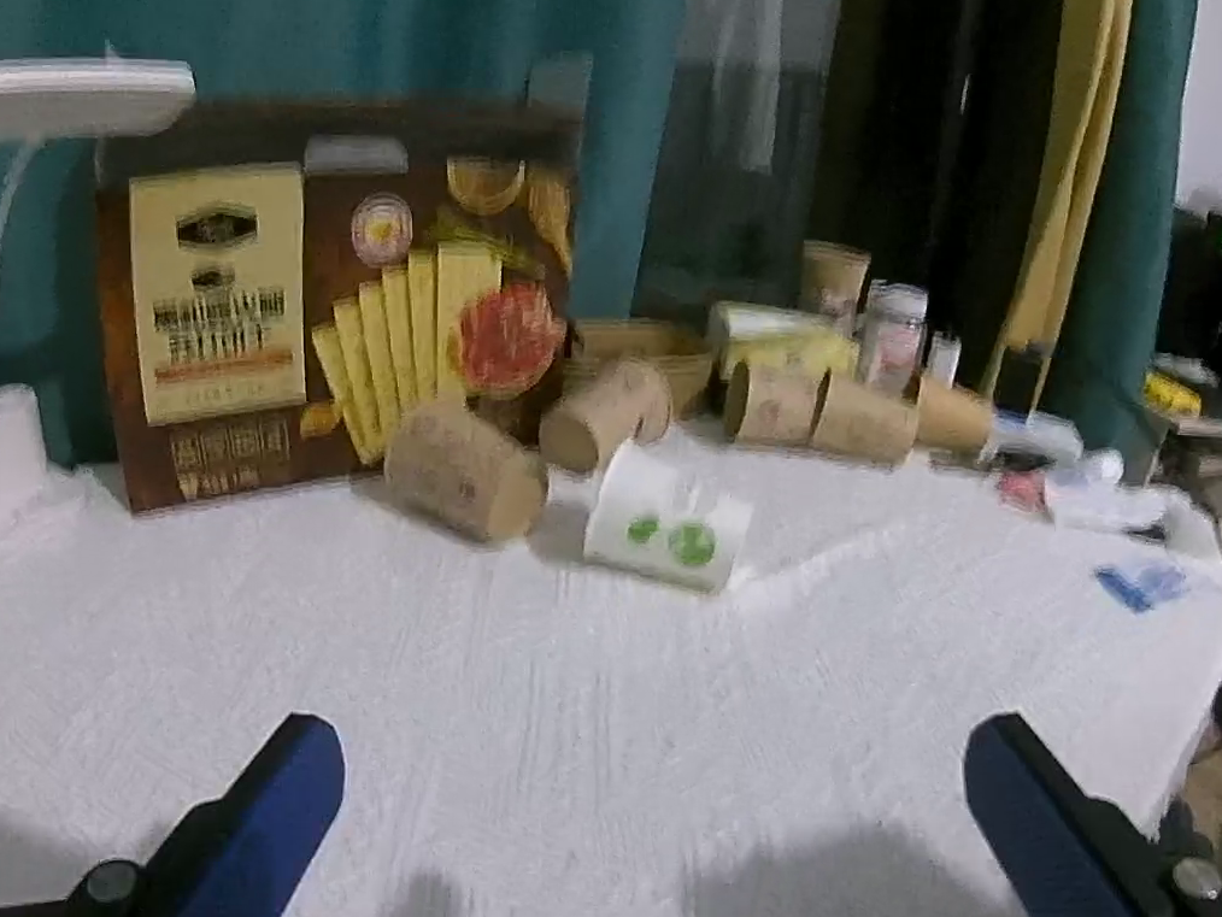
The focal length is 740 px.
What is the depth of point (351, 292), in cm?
43.4
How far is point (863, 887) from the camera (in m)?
0.254
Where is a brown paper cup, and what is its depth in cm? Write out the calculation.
Position in the image: (454, 469)
Opposite edges: (398, 430), (534, 521)
Span in the image = √((534 - 398)² + (521 - 430)²) = 164 px
Actual span ≈ 10.2 cm
Depth = focal length × actual span / span in the image = 740 × 10.2 / 164 = 46.0 cm
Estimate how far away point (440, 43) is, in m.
0.506
